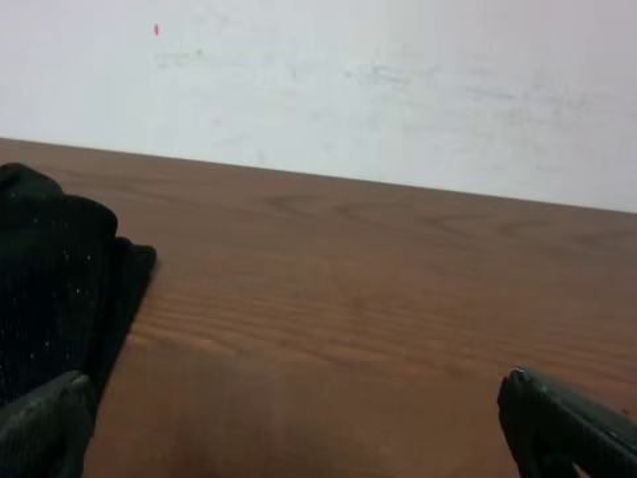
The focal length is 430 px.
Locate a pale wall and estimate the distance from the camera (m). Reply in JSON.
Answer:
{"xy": [402, 80], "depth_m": 0.546}

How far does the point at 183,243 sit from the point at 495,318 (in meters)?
0.303

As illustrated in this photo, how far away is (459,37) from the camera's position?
521mm

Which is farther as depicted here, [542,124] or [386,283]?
[542,124]

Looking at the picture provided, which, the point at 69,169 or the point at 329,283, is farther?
the point at 69,169

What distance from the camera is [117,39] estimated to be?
519mm

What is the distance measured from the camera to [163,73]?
0.539 metres

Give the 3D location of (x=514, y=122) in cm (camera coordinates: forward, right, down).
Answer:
(57.4, 25.6, -15.2)

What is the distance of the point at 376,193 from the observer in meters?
0.586

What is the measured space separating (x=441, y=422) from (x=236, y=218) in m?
0.296

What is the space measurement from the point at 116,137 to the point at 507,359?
0.544m

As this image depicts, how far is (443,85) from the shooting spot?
54.9cm

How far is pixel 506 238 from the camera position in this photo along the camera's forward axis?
525 millimetres

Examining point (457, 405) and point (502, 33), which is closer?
point (457, 405)

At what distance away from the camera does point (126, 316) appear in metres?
0.323

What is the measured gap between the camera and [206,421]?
0.266 m

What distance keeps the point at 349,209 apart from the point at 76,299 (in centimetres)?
33.8

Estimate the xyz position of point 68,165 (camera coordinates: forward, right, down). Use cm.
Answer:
(53.8, -32.3, -9.5)
